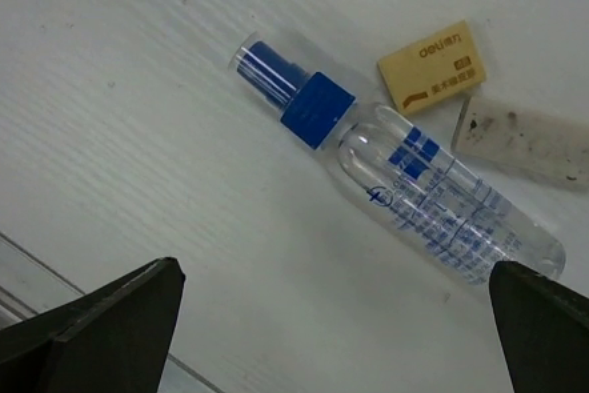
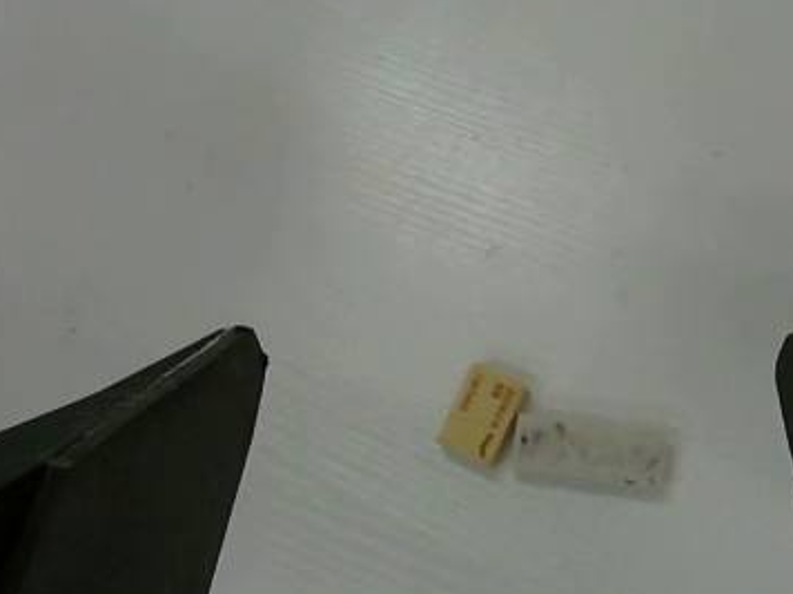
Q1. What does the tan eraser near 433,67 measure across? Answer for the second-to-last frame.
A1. 0.8 in

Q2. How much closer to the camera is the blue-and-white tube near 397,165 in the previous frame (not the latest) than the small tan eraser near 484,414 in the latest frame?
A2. 5.5 in

